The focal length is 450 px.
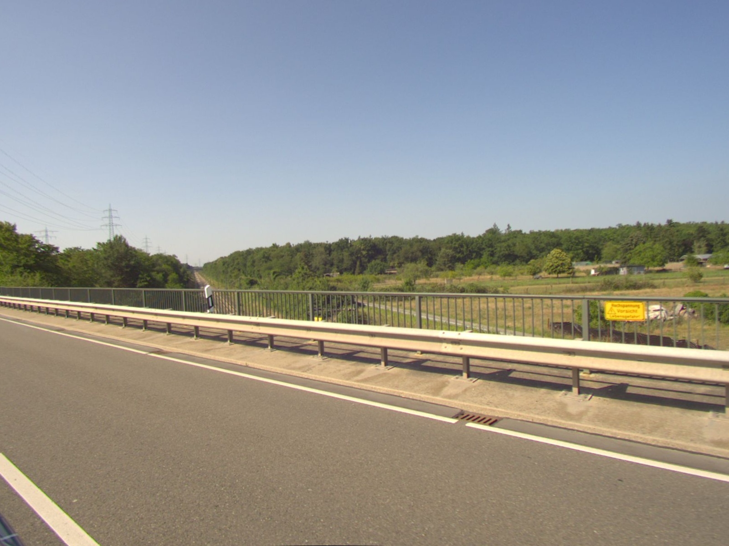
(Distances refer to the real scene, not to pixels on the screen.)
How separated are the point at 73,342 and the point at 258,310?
658 cm

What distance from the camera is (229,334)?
880 cm

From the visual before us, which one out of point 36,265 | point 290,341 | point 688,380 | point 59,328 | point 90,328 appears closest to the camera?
point 688,380

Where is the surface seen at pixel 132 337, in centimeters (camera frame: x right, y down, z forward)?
(-661, 178, 1246)

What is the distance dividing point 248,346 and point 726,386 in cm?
813

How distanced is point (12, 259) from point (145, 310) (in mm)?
51126

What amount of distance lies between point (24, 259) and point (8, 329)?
4181cm

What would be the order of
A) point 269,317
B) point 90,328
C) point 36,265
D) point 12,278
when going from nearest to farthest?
point 269,317 < point 90,328 < point 12,278 < point 36,265

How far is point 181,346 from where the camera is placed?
1051cm

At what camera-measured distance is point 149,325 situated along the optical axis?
11009mm

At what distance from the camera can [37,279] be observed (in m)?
44.9

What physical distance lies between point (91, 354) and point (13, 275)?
50.4 metres

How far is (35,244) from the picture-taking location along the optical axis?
50638 mm

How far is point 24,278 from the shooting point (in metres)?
48.5

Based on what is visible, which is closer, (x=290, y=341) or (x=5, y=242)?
(x=290, y=341)

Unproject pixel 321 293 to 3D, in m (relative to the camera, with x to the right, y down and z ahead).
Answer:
(-7.42, 3.35, 75.81)

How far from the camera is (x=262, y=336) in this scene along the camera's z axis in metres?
8.19

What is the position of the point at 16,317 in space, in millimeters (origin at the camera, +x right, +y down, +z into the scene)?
(-17193, 2158, 21232)

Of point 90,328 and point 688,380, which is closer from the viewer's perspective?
point 688,380

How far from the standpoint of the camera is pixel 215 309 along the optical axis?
36.6 ft

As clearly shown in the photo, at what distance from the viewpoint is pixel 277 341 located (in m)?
7.92

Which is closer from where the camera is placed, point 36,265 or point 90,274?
point 36,265

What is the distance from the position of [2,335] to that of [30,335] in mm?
1011
